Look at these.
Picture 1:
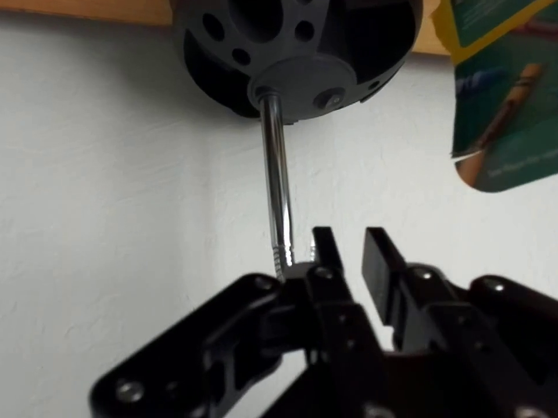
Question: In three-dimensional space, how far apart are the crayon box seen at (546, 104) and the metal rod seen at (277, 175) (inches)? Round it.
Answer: Around 5 inches.

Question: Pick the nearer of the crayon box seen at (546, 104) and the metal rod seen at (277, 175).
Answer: The crayon box is closest.

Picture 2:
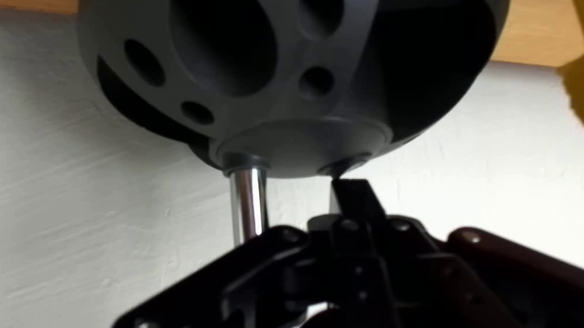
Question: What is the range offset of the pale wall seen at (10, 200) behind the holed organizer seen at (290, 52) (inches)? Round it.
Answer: Around 4 inches, I think.

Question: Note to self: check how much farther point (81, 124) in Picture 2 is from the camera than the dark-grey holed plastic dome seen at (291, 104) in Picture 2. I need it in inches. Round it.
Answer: Something like 4 inches.

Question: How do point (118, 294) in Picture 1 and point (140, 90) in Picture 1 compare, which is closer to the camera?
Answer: Pretty sure it's point (118, 294) in Picture 1.

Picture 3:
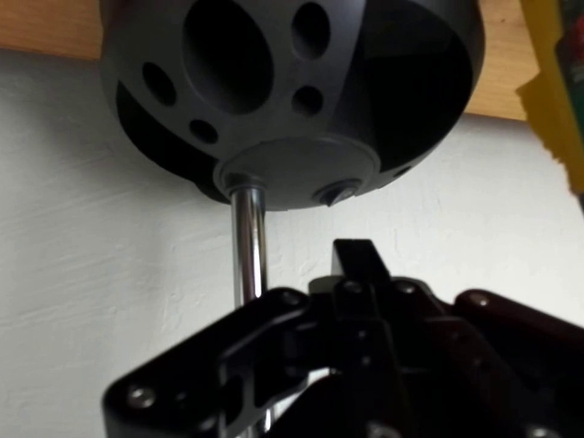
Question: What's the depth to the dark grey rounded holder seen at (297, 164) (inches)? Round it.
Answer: The dark grey rounded holder seen at (297, 164) sits about 7 inches away.

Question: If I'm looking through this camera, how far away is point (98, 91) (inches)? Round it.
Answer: 11 inches from the camera.

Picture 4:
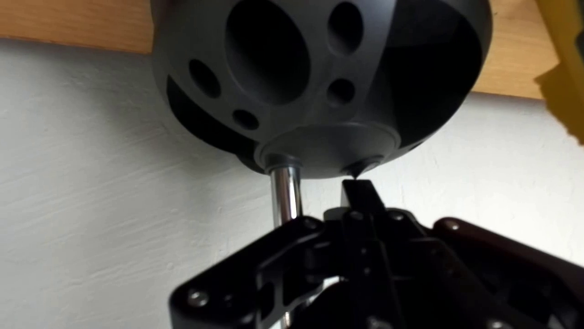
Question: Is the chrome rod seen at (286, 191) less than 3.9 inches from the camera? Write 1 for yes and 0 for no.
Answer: 0

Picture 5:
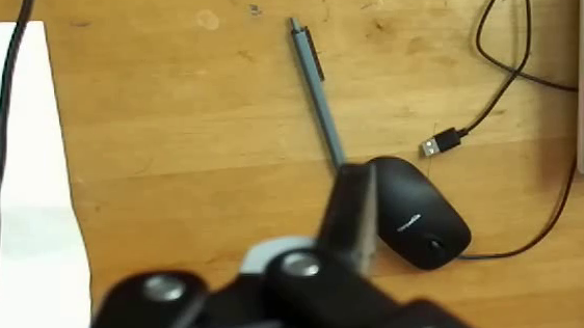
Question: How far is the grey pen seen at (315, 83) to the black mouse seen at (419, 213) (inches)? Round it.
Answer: Around 5 inches, point to point.

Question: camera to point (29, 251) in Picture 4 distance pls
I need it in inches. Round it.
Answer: The camera is 8 inches from point (29, 251) in Picture 4.

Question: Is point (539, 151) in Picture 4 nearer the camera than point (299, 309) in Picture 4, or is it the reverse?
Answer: Pretty sure it's point (299, 309) in Picture 4.

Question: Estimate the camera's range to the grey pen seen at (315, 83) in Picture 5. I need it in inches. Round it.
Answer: Approximately 22 inches.

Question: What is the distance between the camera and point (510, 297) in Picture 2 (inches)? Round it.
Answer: I'd say 4 inches.

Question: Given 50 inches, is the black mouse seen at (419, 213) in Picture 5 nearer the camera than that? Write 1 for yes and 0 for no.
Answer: 1

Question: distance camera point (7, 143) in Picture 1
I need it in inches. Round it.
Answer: I'd estimate 12 inches.

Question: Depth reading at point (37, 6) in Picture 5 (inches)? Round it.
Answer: 23 inches from the camera.

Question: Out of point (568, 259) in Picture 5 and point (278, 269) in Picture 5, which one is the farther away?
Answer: The farther one is point (568, 259) in Picture 5.

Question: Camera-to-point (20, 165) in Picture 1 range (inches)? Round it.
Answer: Roughly 12 inches from the viewpoint.

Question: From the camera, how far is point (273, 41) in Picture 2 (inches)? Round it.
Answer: Its depth is about 5 inches.

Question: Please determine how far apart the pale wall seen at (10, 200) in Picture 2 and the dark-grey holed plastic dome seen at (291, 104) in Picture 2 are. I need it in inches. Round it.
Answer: About 6 inches.

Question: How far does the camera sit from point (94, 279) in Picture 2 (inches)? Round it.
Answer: It's 8 inches away.

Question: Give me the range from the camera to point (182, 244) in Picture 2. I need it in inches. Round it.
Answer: 9 inches from the camera.

